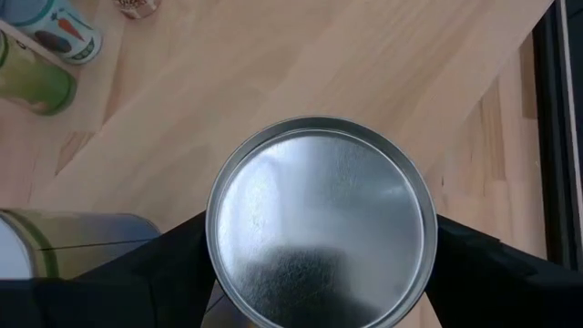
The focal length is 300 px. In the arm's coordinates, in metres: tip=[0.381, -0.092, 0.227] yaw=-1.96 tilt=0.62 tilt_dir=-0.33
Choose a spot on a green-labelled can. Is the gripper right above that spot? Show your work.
Green-labelled can: at (37, 85)
Spot straight below the gripper: (318, 216)
Gap right in the picture ≈ -0.305 m
Gap up in the picture ≈ 0.164 m
Picture right, in the arm's axes = (cos(yaw), sin(yaw)) = (cos(-1.96), sin(-1.96)) = (-0.379, -0.925)
Picture up, in the arm's axes = (-sin(yaw), cos(yaw)) = (0.925, -0.379)
Move = gap right × picture right + gap up × picture up = -0.305 × (-0.379, -0.925) + 0.164 × (0.925, -0.379) = (0.267, 0.220) m
New position = tip + move = (0.381, -0.092) + (0.267, 0.220) = (0.648, 0.128) m
Length of the move = √(0.267² + 0.220²) = 0.346 m
Lined up (within 0.02 m)? 0.346 ≥ 0.02, so no
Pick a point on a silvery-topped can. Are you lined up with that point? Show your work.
Silvery-topped can: at (47, 19)
Spot straight below the gripper: (318, 216)
Gap right in the picture ≈ -0.280 m
Gap up in the picture ≈ 0.224 m
Picture right, in the arm's axes = (cos(yaw), sin(yaw)) = (cos(-1.96), sin(-1.96)) = (-0.379, -0.925)
Picture up, in the arm's axes = (-sin(yaw), cos(yaw)) = (0.925, -0.379)
Move = gap right × picture right + gap up × picture up = -0.280 × (-0.379, -0.925) + 0.224 × (0.925, -0.379) = (0.313, 0.174) m
New position = tip + move = (0.381, -0.092) + (0.313, 0.174) = (0.694, 0.082) m
Length of the move = √(0.313² + 0.174²) = 0.358 m
Lined up (within 0.02 m)? 0.358 ≥ 0.02, so no
